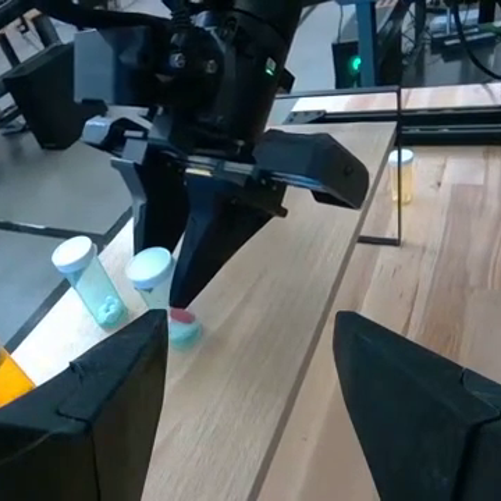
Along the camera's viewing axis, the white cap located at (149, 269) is 24.3 centimeters out.
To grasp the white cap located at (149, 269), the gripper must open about 2.6 centimeters.
